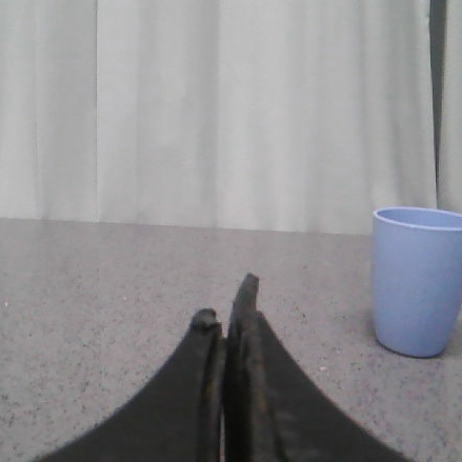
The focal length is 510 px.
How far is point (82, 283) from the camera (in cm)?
53.6
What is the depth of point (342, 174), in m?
0.78
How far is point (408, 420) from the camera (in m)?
0.32
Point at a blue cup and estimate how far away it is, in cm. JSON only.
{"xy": [424, 246], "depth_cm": 37.5}
